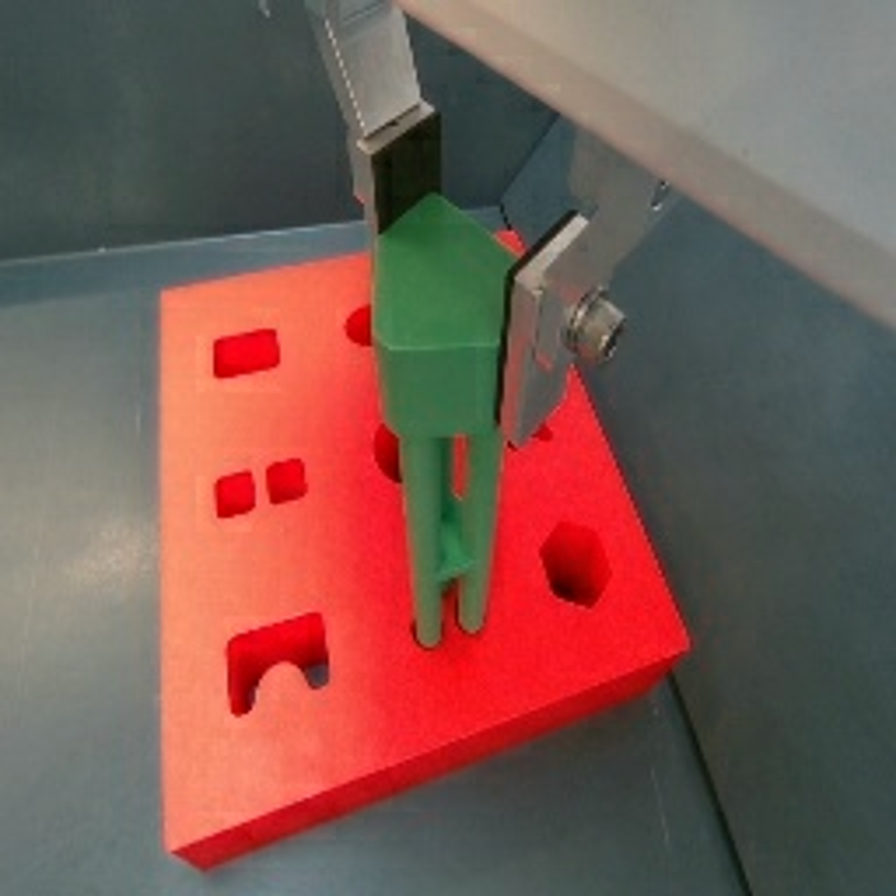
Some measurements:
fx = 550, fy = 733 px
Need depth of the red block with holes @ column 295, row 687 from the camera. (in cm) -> 22.8 cm.
